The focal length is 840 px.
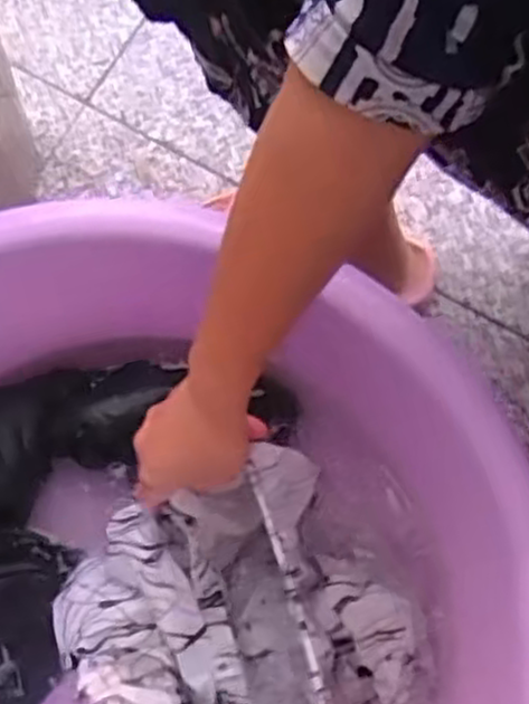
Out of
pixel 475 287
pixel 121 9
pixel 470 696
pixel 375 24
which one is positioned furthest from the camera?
pixel 121 9

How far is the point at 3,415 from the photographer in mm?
648

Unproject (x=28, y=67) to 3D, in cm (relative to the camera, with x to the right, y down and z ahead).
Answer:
(-22.8, -27.3, 83.1)

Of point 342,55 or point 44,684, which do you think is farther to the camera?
point 44,684

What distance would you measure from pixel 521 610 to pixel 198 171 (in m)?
0.495

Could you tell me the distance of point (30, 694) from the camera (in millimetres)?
622

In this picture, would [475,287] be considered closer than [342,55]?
No

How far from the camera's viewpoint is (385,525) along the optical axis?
0.611 m

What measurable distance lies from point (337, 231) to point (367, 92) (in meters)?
0.081

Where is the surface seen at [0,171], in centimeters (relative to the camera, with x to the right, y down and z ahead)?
(-24.3, -16.5, 78.6)

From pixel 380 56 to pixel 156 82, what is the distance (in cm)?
52.7

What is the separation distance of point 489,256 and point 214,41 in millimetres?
331

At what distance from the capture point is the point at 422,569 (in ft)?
1.963

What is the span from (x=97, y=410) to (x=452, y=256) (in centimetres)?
33.9

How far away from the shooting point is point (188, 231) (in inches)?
22.51

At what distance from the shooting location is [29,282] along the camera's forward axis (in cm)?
59.8

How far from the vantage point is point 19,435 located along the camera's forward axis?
0.639 m

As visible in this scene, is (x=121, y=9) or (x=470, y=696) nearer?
(x=470, y=696)

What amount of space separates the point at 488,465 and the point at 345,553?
0.173 meters

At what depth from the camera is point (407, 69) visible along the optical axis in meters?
0.343

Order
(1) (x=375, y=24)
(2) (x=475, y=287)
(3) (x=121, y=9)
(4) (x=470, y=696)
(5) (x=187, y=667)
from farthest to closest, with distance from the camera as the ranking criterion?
(3) (x=121, y=9), (2) (x=475, y=287), (5) (x=187, y=667), (4) (x=470, y=696), (1) (x=375, y=24)

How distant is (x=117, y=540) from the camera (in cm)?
61.6

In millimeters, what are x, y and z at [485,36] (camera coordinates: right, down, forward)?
(84, -119, 324)
